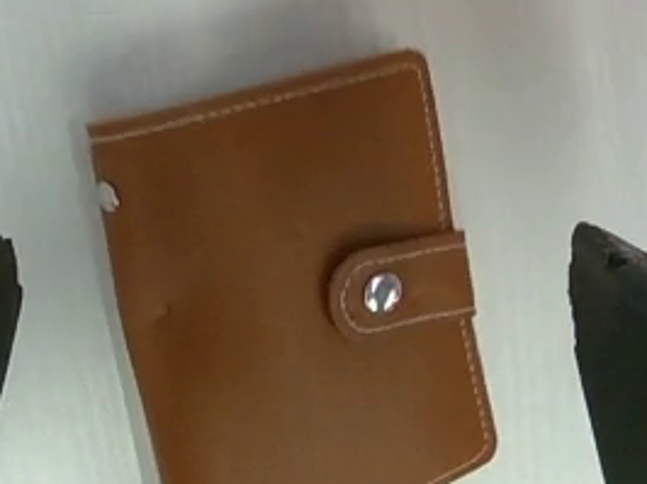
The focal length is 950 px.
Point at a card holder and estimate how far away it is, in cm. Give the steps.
Position in the image: (288, 254)
Edge pixels: (129, 356), (471, 280)
Apparent span = sqrt((471 - 129)^2 + (356 - 280)^2) = 350 px
Actual span ≈ 8.2 cm
Depth = focal length * actual span / apparent span = 950 * 8.2 / 350 = 22.3 cm
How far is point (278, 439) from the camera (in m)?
0.212
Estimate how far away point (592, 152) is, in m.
0.257
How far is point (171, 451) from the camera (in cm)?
20.6
